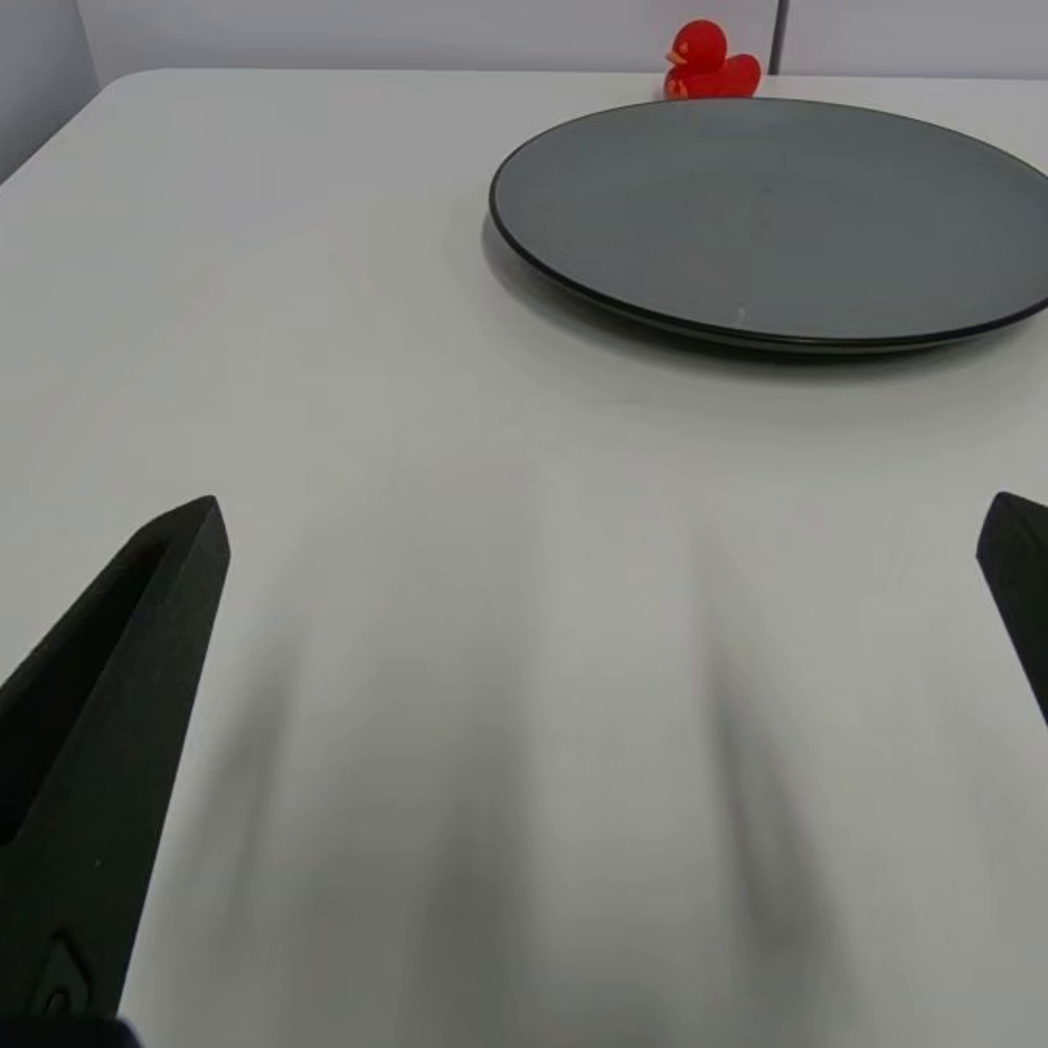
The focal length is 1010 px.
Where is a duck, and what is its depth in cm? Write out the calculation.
Position in the image: (710, 62)
Edges: (668, 58), (756, 58)
Size in the image = 756 - 668 = 88 px
Actual size ≈ 4.7 cm
Depth = focal length · actual size / size in the image = 1010 · 4.7 / 88 = 53.9 cm
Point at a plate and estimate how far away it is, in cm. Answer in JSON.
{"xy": [786, 221], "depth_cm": 41.4}
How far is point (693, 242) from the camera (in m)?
0.399
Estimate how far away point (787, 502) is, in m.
0.290
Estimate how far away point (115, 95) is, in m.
0.548
